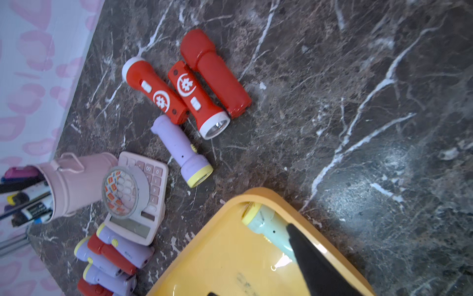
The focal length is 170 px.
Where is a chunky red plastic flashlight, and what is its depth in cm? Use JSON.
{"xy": [212, 119], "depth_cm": 23.7}
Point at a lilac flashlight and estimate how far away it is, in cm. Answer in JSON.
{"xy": [196, 168], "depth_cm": 24.7}
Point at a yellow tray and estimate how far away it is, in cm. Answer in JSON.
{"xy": [229, 262], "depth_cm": 27.3}
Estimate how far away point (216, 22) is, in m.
0.27
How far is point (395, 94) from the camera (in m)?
0.20
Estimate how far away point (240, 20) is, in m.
0.26
